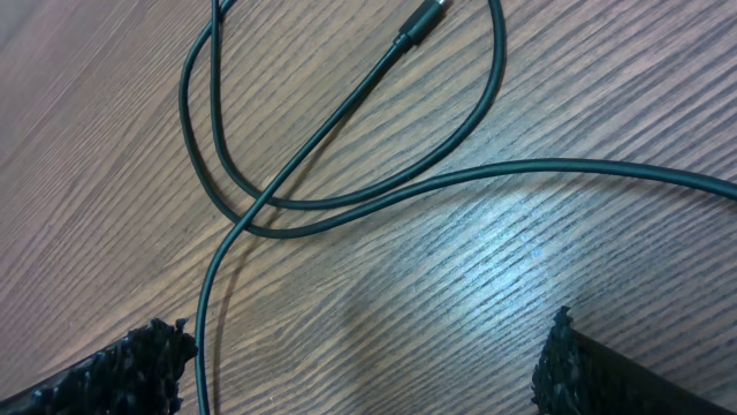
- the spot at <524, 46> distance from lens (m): 0.16
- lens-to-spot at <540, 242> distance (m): 0.14
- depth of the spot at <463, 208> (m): 0.15
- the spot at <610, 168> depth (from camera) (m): 0.13
